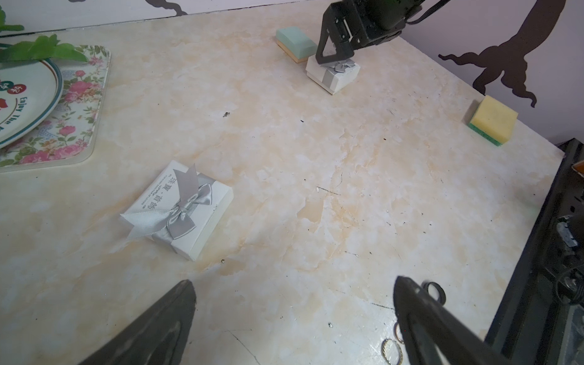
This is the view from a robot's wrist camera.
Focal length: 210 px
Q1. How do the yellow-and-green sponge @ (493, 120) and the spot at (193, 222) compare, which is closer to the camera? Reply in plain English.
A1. Closer: the spot at (193, 222)

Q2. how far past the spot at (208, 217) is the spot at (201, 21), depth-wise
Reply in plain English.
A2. Roughly 0.233 m farther from the camera.

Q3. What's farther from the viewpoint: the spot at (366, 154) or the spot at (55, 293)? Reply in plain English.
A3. The spot at (366, 154) is further away.

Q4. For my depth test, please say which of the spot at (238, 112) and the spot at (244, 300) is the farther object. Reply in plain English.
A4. That's the spot at (238, 112).

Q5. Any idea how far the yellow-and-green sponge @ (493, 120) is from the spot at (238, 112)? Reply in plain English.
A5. The distance is about 0.496 m.

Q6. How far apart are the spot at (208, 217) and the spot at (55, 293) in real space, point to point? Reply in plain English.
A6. My estimate is 0.141 m.

